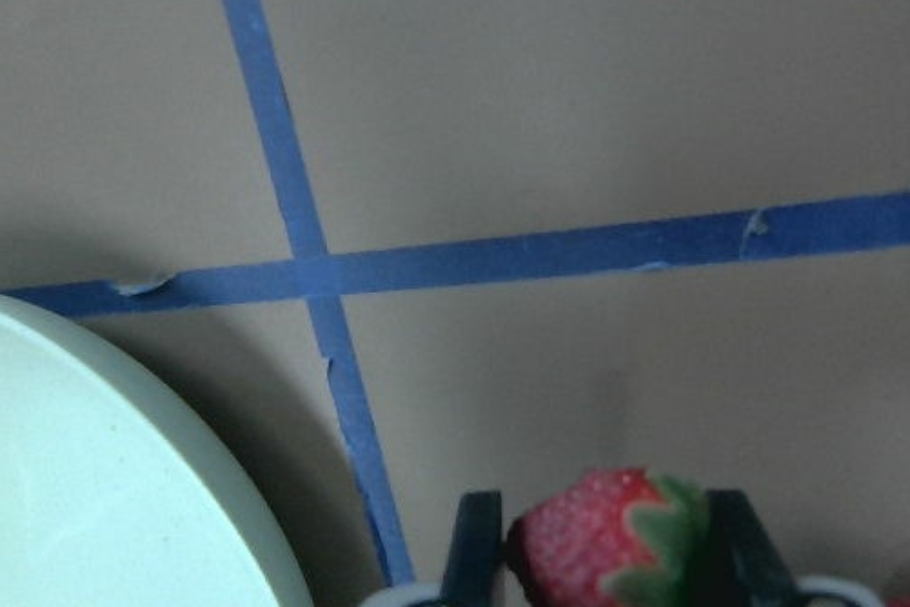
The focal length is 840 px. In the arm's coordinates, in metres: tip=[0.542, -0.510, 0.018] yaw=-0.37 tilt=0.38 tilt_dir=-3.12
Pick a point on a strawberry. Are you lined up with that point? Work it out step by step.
Strawberry: at (605, 558)
Going straight down, the gripper lands at: (602, 542)
Offset right in the image ≈ 0.009 m
Offset up in the image ≈ 0.018 m
Image right, in the arm's axes = (cos(yaw), sin(yaw)) = (cos(-0.37), sin(-0.37)) = (0.932, -0.362)
Image up, in the arm's axes = (-sin(yaw), cos(yaw)) = (0.362, 0.932)
Move = offset right × image right + offset up × image up = 0.009 × (0.932, -0.362) + 0.018 × (0.362, 0.932) = (0.015, 0.014) m
New position = tip + move = (0.542, -0.510) + (0.015, 0.014) = (0.557, -0.496) m
Length of the move = √(0.015² + 0.014²) = 0.021 m
Lined up (within 0.02 m)? 0.021 ≥ 0.02, so no
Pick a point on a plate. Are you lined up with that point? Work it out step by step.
Plate: at (122, 546)
Going straight down, the gripper lands at: (602, 542)
Offset right in the image ≈ -0.145 m
Offset up in the image ≈ -0.043 m
Image right, in the arm's axes = (cos(yaw), sin(yaw)) = (cos(-0.37), sin(-0.37)) = (0.932, -0.362)
Image up, in the arm's axes = (-sin(yaw), cos(yaw)) = (0.362, 0.932)
Move = offset right × image right + offset up × image up = -0.145 × (0.932, -0.362) + (-0.043) × (0.362, 0.932) = (-0.151, 0.012) m
New position = tip + move = (0.542, -0.510) + (-0.151, 0.012) = (0.391, -0.498) m
Length of the move = √((-0.151)² + 0.012²) = 0.151 m
Lined up (within 0.02 m)? 0.151 ≥ 0.02, so no
